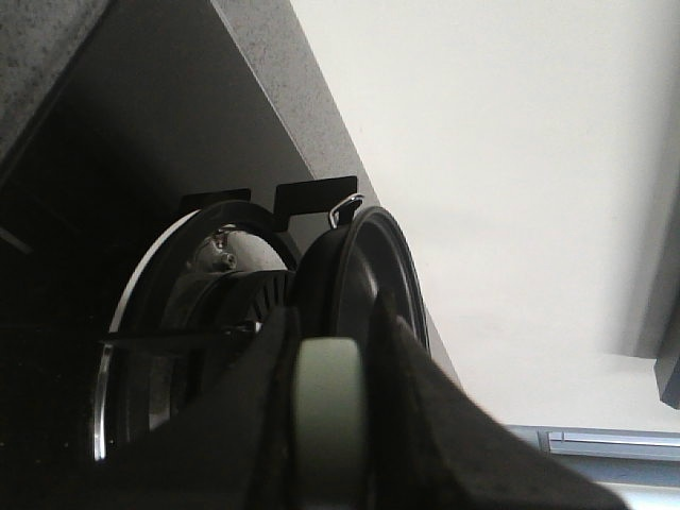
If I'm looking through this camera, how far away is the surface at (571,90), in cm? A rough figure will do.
41 centimetres.
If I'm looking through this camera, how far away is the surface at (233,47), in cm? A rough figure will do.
31 centimetres.
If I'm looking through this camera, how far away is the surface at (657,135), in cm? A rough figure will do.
44 centimetres.
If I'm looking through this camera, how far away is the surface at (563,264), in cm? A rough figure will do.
62 centimetres.
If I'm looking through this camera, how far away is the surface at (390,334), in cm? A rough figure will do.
11 centimetres.
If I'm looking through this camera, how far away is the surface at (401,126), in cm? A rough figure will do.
47 centimetres.
